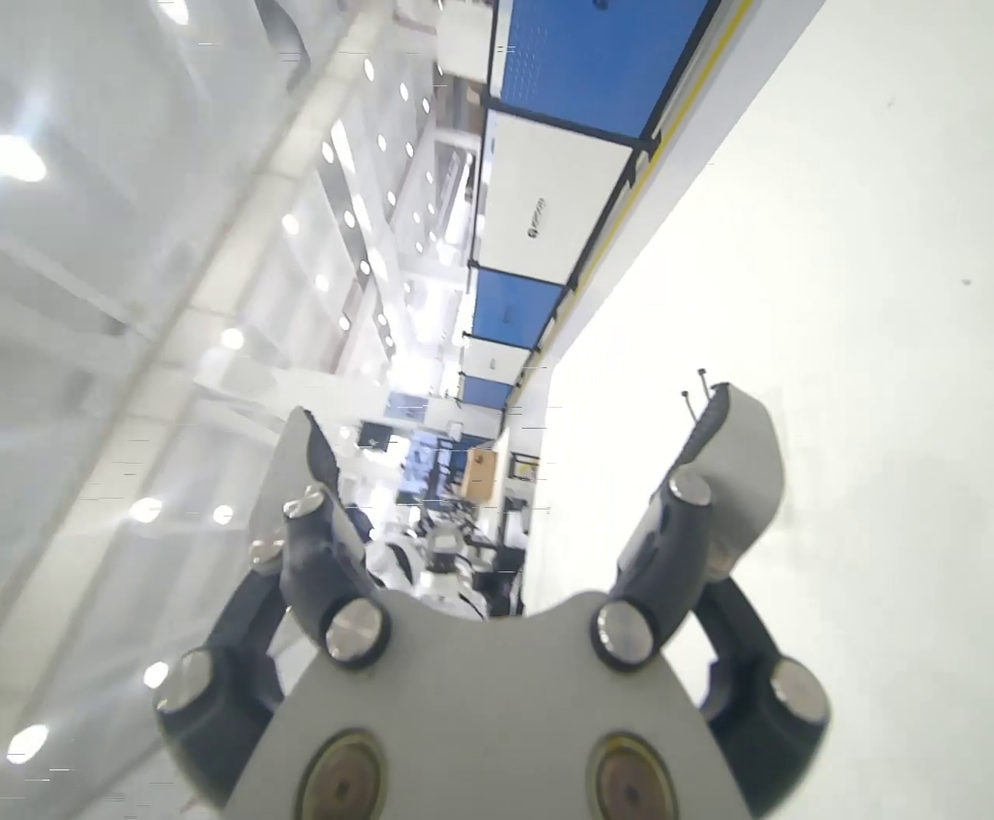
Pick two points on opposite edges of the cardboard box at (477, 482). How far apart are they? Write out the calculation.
Real span ≈ 32.2 cm
Edge pixels: (473, 502), (484, 449)
Span in the image = sqrt((484 - 473)^2 + (502 - 449)^2) = 54 px
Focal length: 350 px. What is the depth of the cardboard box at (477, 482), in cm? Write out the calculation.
Depth = focal length * real span / span in the image = 350 * 32.2 / 54 = 208.7 cm
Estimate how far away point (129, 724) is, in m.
3.040
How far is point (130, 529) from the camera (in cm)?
294.4
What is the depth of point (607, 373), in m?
0.600
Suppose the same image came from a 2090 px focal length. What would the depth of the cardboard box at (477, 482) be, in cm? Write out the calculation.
Depth = focal length * real span / span in the image = 2090 * 32.2 / 54 = 1246.3 cm
